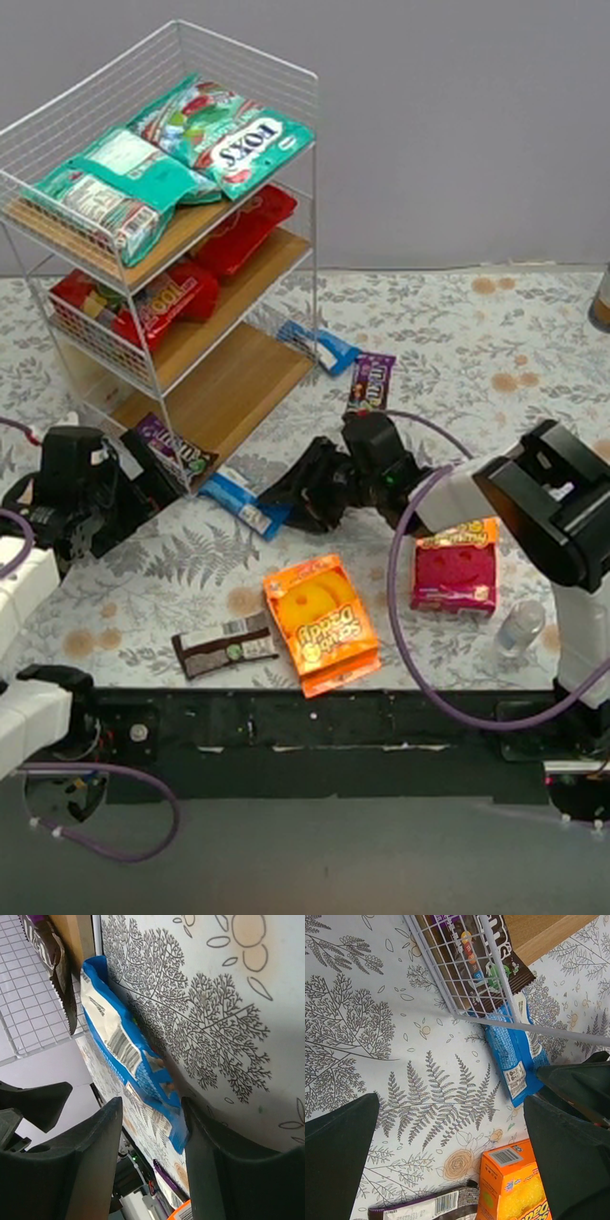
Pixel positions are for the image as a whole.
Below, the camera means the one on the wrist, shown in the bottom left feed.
**The blue pack located at (119, 1051), relative to the gripper: left side or right side?**
left

**The blue pack located at (119, 1051) — how far ahead of the fingertips along the approach axis in meters? A rough figure will do.**
0.03 meters

